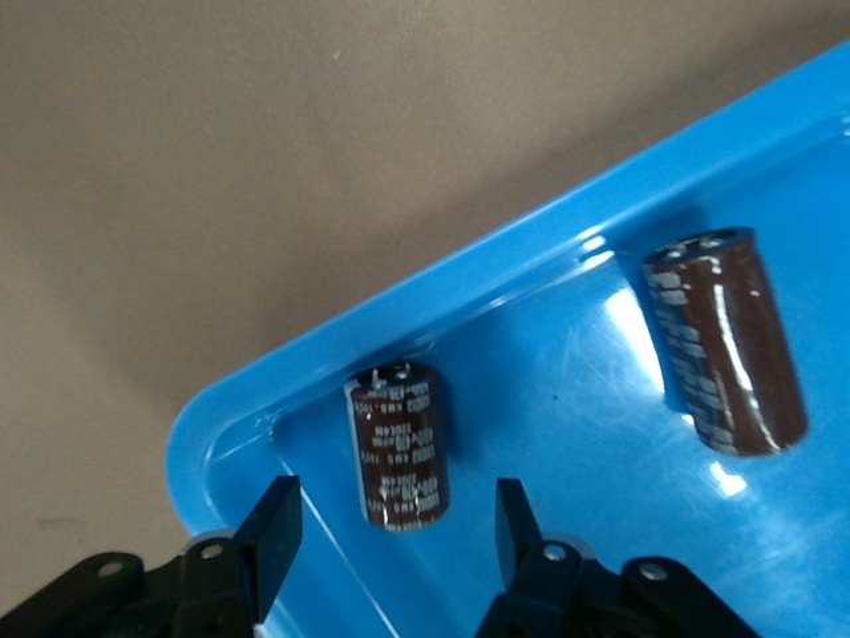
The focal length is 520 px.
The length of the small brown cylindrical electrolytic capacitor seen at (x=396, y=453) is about 52 mm.
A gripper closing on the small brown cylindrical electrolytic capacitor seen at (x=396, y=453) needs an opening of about 26 mm.
